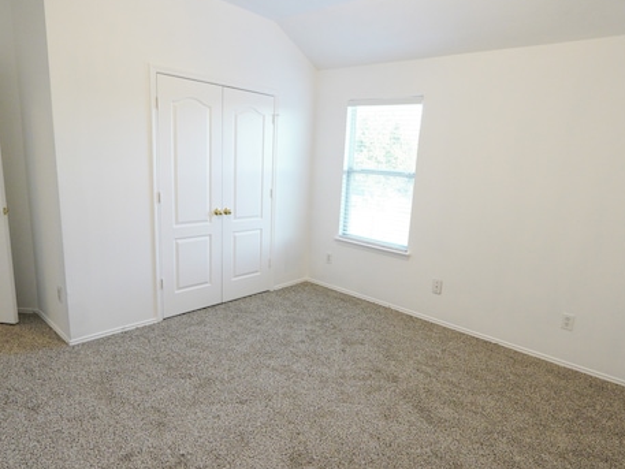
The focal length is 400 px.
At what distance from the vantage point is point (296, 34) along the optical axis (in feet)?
12.8

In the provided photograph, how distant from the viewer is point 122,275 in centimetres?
318

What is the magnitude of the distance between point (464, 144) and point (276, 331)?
7.38ft

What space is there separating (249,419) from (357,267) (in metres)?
2.32

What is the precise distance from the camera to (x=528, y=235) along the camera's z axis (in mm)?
3058

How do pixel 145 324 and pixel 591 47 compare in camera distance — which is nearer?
pixel 591 47

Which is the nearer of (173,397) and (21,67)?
(173,397)

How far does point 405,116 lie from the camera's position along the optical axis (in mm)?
3759

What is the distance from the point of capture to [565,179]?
2.85 m

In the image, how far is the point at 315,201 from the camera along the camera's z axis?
4567 millimetres

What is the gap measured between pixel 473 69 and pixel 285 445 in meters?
3.08

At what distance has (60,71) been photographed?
2.70 m

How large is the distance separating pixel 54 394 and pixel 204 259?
5.22ft

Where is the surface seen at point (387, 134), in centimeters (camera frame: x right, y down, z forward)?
(75, -98, 391)

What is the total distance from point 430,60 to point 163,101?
226cm

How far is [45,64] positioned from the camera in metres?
2.70

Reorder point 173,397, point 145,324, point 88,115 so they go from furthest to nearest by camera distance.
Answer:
point 145,324
point 88,115
point 173,397

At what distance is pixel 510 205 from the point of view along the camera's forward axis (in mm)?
3132

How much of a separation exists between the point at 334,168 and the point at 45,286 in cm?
285

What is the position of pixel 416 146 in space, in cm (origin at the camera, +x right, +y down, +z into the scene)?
(97, -81, 367)

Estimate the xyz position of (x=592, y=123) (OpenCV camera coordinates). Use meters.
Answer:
(1.95, -0.76, 2.70)

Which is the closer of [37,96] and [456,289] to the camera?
[37,96]

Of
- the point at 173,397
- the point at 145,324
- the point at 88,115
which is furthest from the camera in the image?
the point at 145,324
